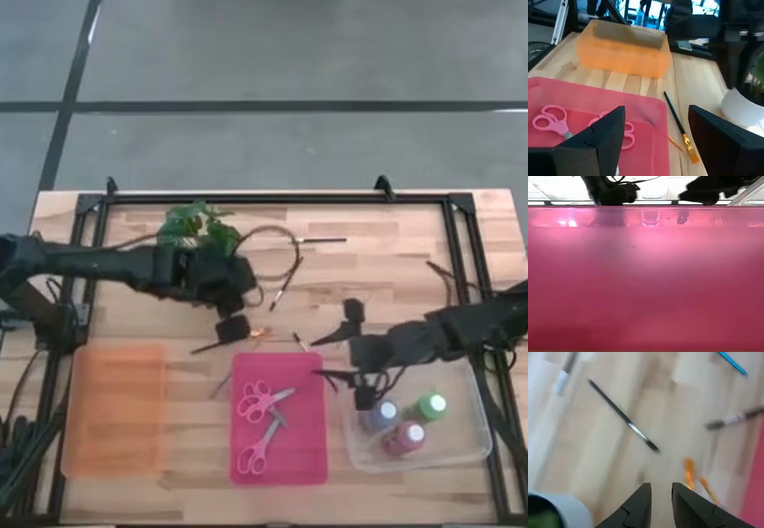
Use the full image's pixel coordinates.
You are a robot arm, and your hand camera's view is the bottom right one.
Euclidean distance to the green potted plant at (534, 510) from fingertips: 14.3 cm
